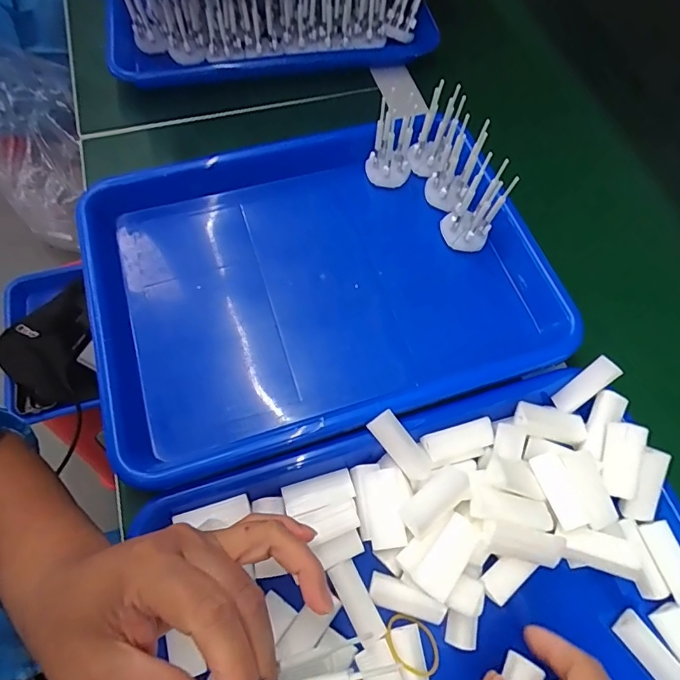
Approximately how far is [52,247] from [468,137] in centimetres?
112.7

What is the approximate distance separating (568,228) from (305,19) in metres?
0.337

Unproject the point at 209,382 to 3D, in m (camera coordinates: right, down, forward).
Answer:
(-0.092, 0.030, 0.325)

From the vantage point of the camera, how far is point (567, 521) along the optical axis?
11.08 inches

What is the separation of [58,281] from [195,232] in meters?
0.462

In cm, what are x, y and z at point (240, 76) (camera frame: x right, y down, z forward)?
(-9.7, -25.9, 45.1)

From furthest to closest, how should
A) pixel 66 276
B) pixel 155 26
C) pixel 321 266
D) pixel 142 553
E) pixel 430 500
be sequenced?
1. pixel 66 276
2. pixel 155 26
3. pixel 321 266
4. pixel 430 500
5. pixel 142 553

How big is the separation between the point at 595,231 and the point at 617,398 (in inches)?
6.31

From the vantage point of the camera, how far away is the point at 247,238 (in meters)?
0.381

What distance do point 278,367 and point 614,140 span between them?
0.324m

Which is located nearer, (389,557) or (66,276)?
(389,557)

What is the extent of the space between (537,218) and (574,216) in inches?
1.30

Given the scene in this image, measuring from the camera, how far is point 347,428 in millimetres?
296

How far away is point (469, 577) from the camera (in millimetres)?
262

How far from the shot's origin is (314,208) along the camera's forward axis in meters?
0.406

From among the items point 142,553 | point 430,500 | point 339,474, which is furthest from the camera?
point 339,474

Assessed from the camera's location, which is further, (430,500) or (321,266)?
(321,266)

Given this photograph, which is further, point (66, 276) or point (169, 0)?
point (66, 276)

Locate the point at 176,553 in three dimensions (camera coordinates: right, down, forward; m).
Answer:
(-0.069, 0.090, 0.193)

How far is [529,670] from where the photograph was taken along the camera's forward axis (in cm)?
23.9

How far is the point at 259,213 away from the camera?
0.401 meters

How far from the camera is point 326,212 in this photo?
0.405 metres

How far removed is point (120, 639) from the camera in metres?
0.185
